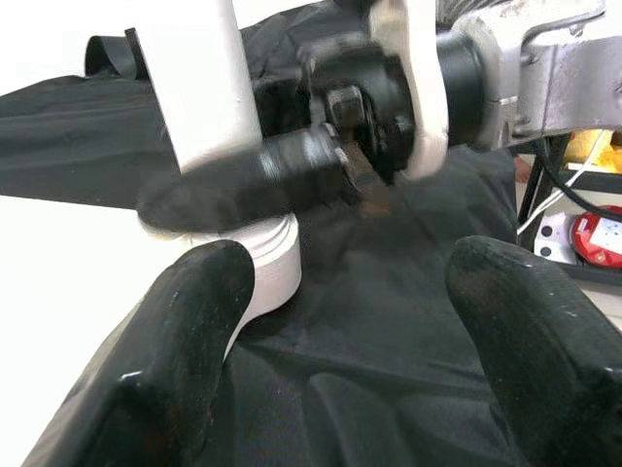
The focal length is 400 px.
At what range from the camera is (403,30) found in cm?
12.1

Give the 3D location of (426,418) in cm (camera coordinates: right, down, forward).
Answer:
(5.0, 8.1, 17.3)

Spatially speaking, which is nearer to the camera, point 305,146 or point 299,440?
point 305,146

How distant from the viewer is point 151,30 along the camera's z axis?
0.419 ft

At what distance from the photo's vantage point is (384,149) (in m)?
0.14

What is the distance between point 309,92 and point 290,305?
0.426ft

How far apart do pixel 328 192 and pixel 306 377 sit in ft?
0.34

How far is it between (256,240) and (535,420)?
0.357ft

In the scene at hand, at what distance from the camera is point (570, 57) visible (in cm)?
14.0

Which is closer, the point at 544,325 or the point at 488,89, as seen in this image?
the point at 544,325

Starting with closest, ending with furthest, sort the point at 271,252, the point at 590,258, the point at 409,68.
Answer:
the point at 409,68 → the point at 271,252 → the point at 590,258

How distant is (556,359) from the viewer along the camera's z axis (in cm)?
6.0

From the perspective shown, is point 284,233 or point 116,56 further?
point 116,56

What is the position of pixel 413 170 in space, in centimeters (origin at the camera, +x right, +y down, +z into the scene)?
(3.8, -2.5, 14.9)

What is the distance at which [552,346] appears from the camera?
2.41 inches

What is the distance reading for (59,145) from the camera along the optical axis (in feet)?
1.32

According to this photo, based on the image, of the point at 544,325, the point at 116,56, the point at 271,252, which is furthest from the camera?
the point at 116,56

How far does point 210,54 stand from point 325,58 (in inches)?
1.51

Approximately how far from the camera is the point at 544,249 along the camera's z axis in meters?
0.90

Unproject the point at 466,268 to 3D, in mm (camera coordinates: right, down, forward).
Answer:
(35, 7, 89)

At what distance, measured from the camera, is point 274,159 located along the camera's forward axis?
0.411ft

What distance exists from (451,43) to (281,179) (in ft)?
0.27

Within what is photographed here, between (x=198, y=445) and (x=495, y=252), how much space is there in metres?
0.07
